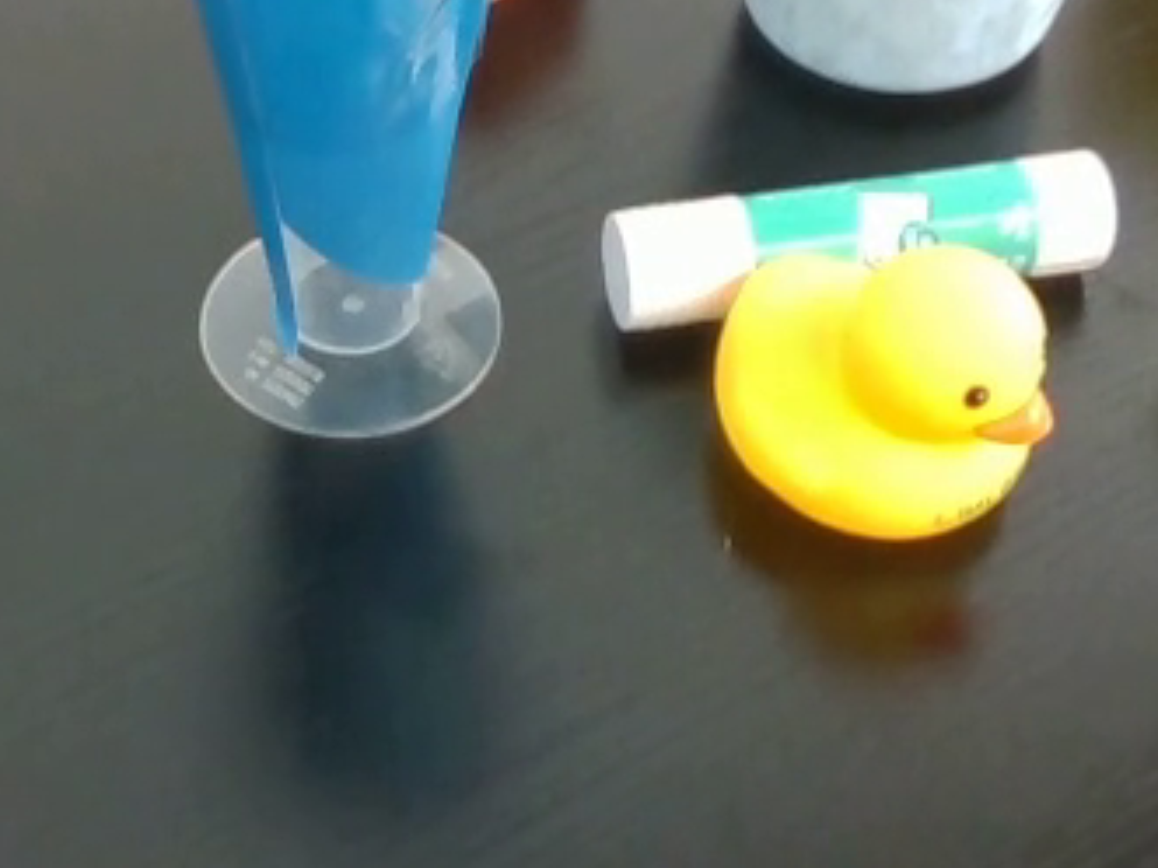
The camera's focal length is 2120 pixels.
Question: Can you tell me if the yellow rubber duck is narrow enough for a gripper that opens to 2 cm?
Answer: no

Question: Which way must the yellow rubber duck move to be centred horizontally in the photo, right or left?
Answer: left

